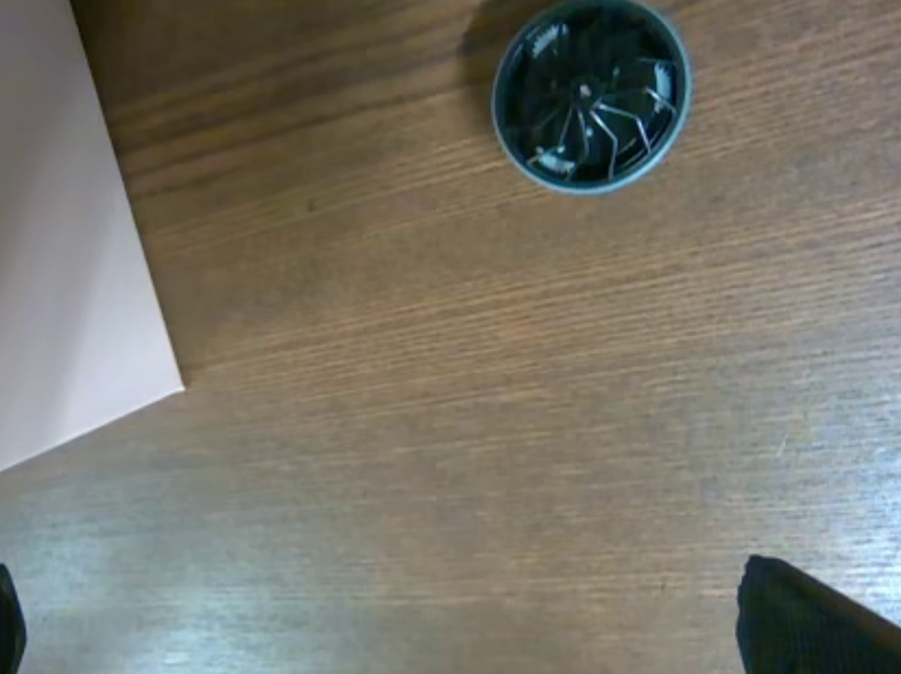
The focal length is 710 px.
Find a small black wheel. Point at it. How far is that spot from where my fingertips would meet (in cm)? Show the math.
Where the fingertips would meet: pixel (358, 604), depth ≈ 9.5 cm
Small black wheel: pixel (592, 86), depth ≈ 18.9 cm
Ahead = object depth − fingertip depth = 18.9 − 9.5 = 9.4 cm
Right of the fingertips ≈ 6.2 cm
Down from the fingertips ≈ -10.4 cm
Straight-line distance = √(ahead² + right² + down²) = √(9.4² + 6.2² + (-10.4)²) = 15.3 cm
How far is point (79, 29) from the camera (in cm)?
27.3
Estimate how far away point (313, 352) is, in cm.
26.6
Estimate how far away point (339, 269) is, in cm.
25.6
